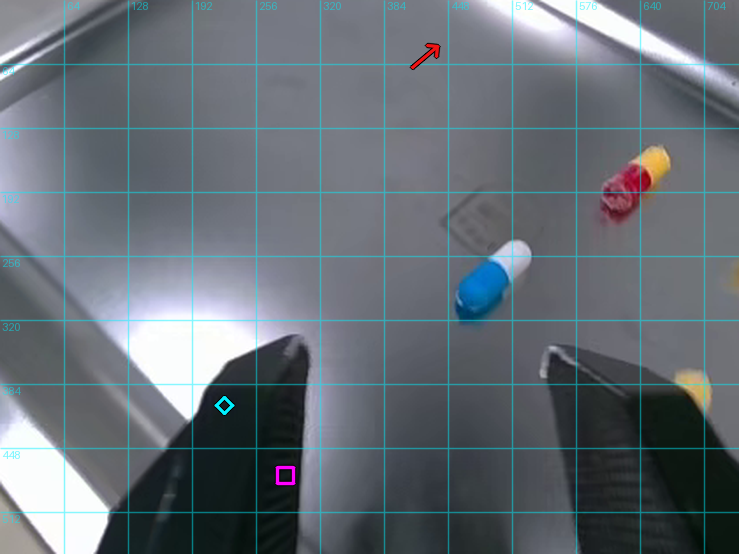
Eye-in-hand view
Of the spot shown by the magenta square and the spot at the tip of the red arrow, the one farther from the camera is the spot at the tip of the red arrow.
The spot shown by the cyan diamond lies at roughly 0.08 m from the camera.
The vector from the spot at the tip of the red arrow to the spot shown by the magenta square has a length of 0.15 m.
